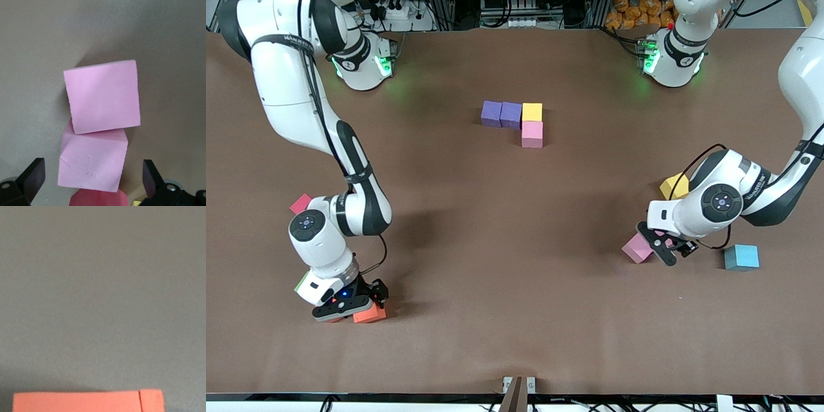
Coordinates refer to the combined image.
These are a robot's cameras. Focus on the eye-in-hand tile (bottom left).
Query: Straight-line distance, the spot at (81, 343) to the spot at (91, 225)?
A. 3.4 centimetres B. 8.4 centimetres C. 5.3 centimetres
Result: B. 8.4 centimetres
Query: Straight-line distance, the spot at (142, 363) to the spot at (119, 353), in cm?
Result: 1.5 centimetres.
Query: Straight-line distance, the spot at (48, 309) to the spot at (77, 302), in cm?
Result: 1.9 centimetres.
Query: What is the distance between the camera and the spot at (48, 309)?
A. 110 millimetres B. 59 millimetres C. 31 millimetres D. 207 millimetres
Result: D. 207 millimetres
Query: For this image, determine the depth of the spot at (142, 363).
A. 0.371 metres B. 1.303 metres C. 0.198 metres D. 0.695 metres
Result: C. 0.198 metres
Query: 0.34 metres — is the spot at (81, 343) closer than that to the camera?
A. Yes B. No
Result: A. Yes
